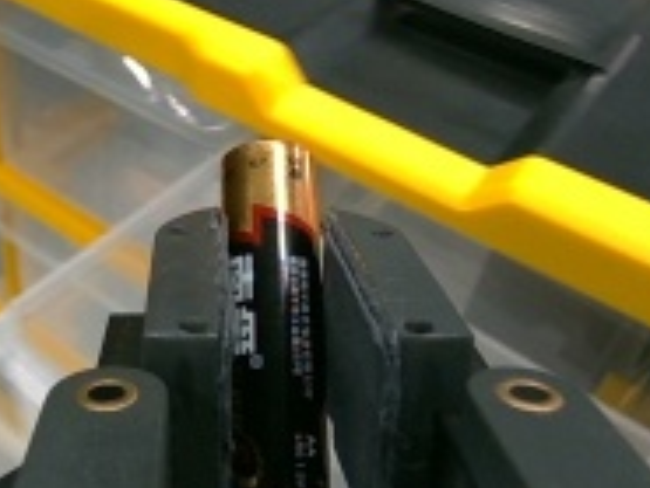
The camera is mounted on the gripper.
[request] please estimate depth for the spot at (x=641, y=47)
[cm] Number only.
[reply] 22.3
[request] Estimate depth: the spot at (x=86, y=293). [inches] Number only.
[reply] 6.4
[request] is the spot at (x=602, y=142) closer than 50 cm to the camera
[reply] Yes.
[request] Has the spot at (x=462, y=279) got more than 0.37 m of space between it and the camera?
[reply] No.
